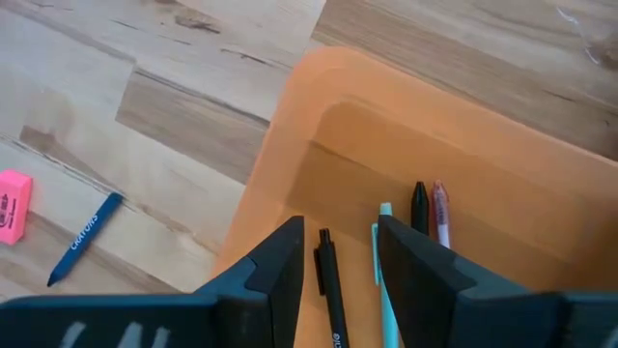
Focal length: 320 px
the orange bin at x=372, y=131 vertical offset from gripper line, tool frame (centimetres; count down as positive):
-1.3
